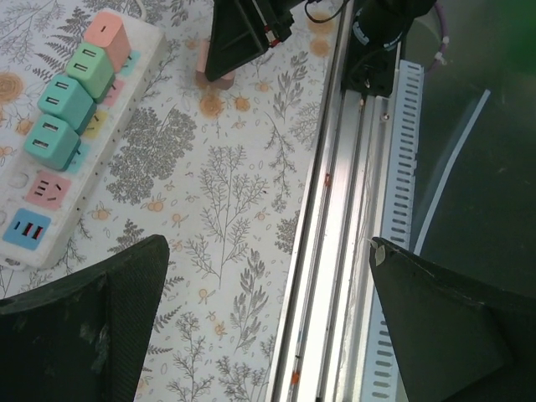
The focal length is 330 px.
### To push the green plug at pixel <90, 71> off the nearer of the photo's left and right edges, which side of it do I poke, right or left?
Right

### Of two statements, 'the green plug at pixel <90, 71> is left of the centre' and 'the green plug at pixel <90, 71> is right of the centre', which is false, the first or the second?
The second

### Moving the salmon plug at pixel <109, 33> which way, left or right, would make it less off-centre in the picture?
Right

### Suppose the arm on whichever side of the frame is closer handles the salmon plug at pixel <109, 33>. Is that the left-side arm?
Yes

